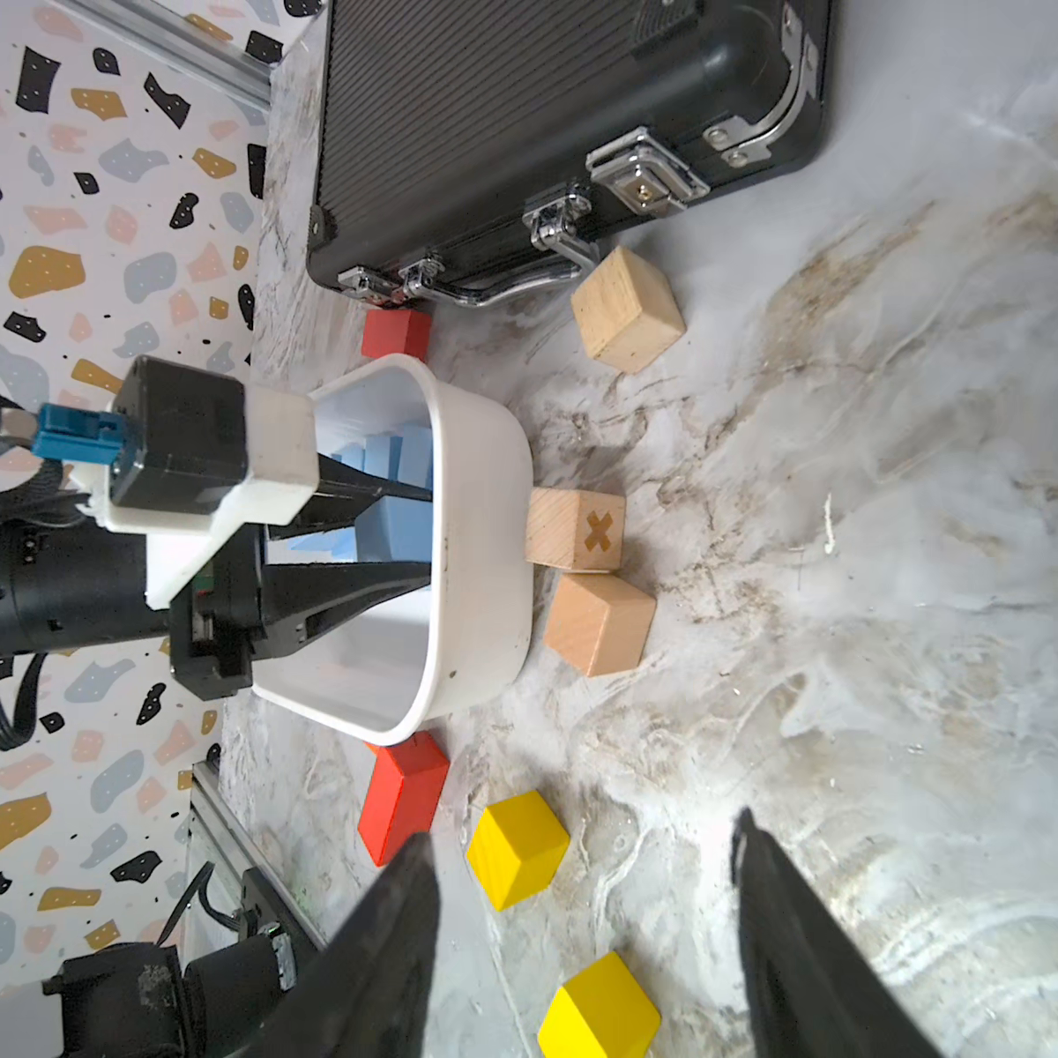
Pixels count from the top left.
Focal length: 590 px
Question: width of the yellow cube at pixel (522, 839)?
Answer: Around 42 mm, I'd say.

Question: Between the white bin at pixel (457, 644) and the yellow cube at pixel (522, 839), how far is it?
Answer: It comes to 85 mm.

